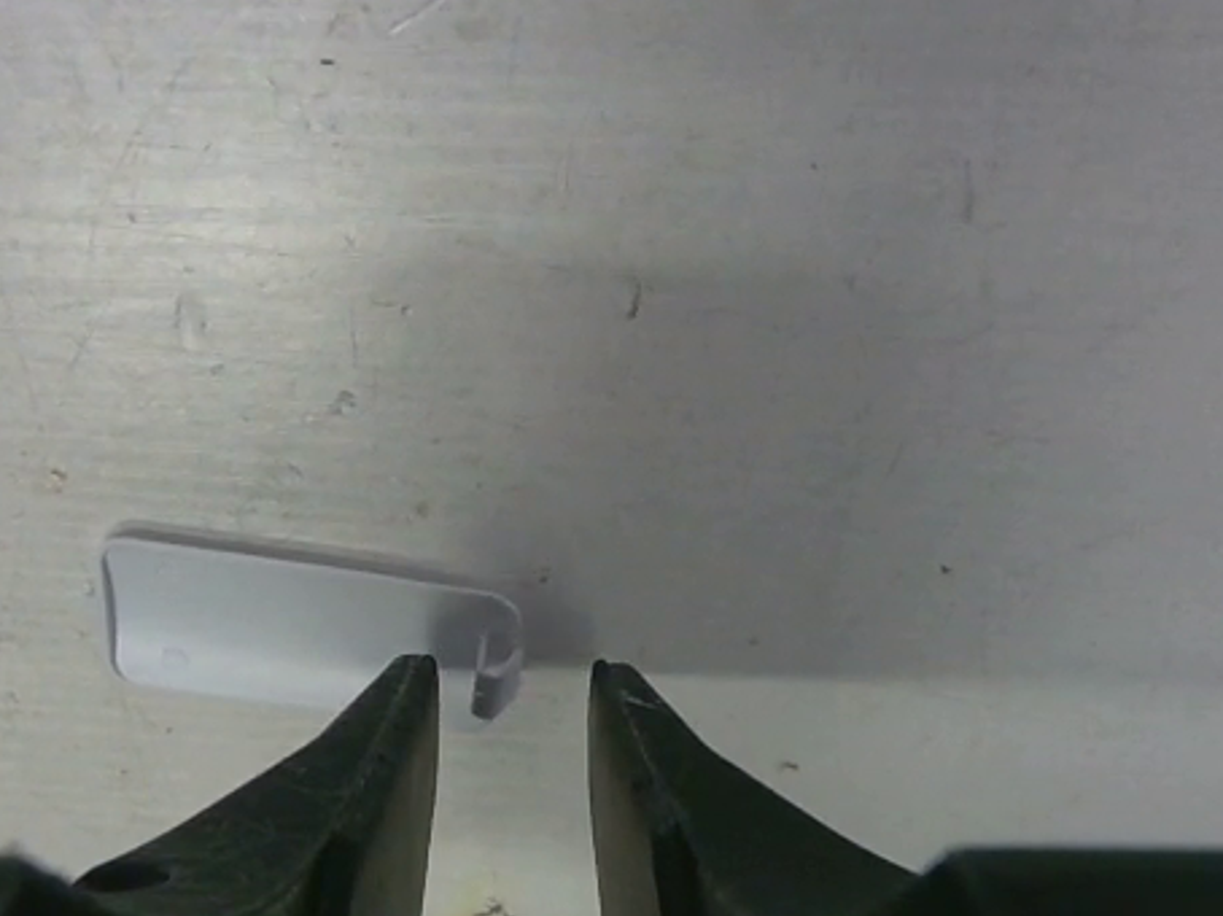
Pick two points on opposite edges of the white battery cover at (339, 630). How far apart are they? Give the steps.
Real size ≈ 6.1 cm
Endpoints: (103, 599), (525, 656)
Size in pixels = √((525 - 103)² + (656 - 599)²) = 426 px
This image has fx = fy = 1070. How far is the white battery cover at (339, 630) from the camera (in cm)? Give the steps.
Distance = focal length × real size / size in pixels = 1070 × 6.1 / 426 = 15.3 cm
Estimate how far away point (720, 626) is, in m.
0.151
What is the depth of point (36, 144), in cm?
11.7
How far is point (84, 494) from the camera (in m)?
0.143
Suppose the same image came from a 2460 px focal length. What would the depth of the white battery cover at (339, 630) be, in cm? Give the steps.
Distance = focal length × real size / size in pixels = 2460 × 6.1 / 426 = 35.2 cm
